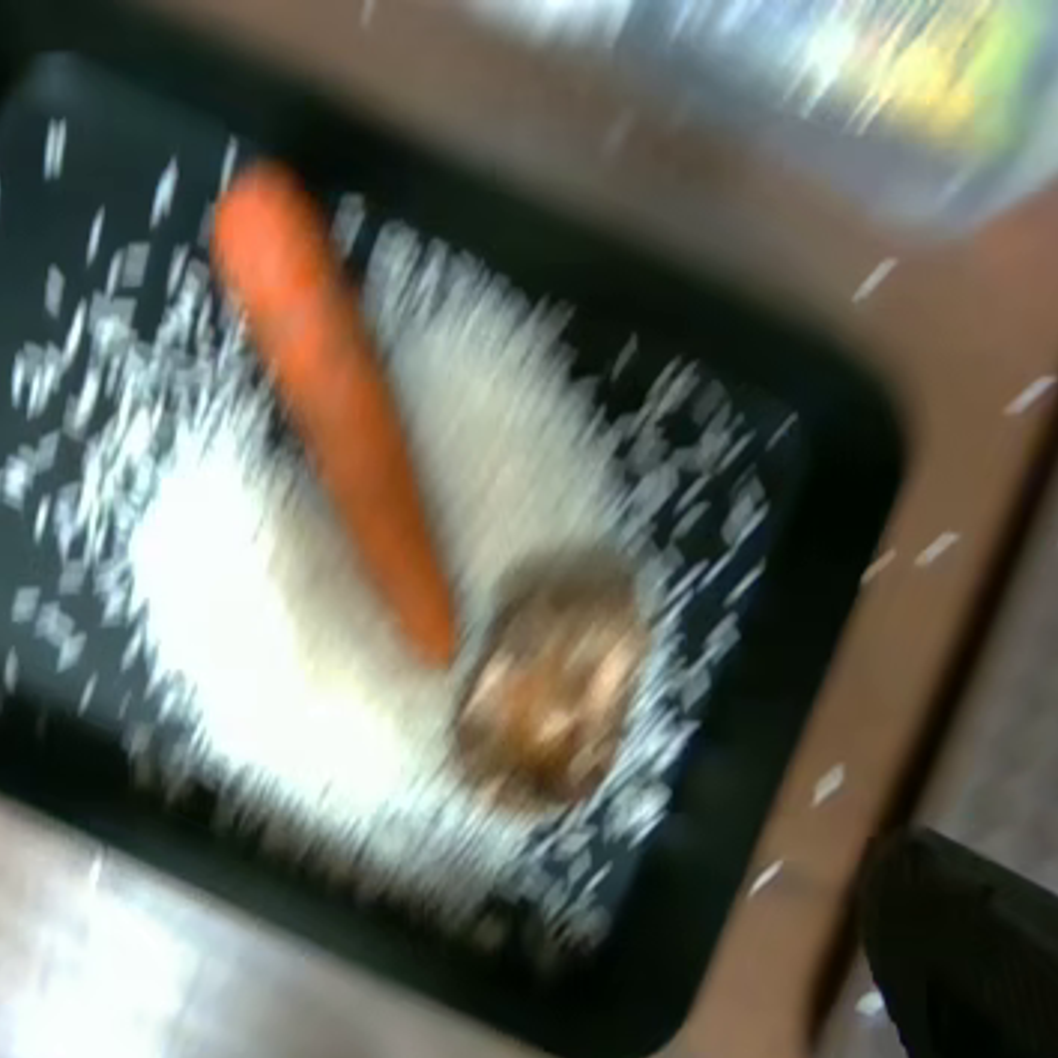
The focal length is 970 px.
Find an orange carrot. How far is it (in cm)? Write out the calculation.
Position in the image: (276, 270)
Opposite edges: (236, 176), (457, 631)
Size in the image = √((457 − 236)² + (631 − 176)²) = 506 px
True size ≈ 12.8 cm
Depth = focal length × true size / size in the image = 970 × 12.8 / 506 = 24.5 cm
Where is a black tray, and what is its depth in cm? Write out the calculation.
Position in the image: (596, 1014)
Opposite edges: (110, 838), (430, 163)
Size in the image = √((430 − 110)² + (838 − 163)²) = 747 px
True size ≈ 19.5 cm
Depth = focal length × true size / size in the image = 970 × 19.5 / 747 = 25.3 cm
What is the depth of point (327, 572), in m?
0.262
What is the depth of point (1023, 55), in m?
0.208
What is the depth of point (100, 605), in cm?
25.6
